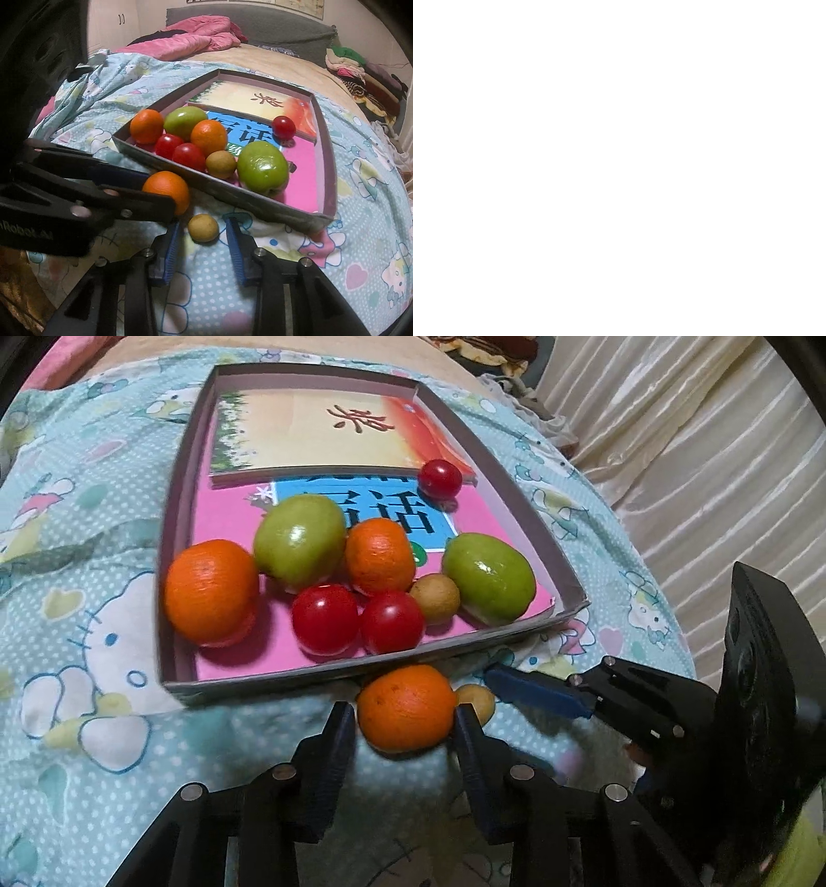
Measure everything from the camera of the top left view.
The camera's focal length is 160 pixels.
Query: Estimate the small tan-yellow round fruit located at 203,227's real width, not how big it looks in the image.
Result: 2.3 cm
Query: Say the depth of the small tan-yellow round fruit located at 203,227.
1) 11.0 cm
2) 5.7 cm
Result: 1) 11.0 cm
